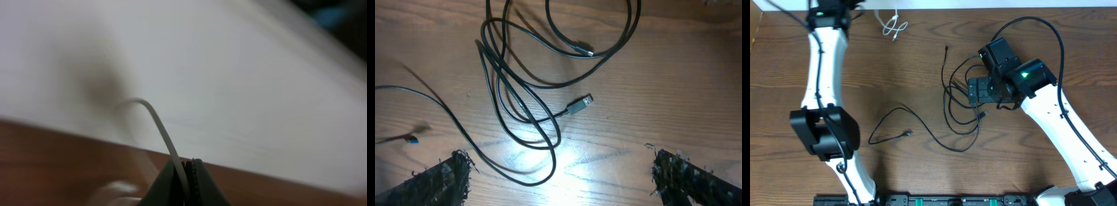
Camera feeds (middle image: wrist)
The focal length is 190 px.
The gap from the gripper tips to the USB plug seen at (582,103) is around 8 inches.
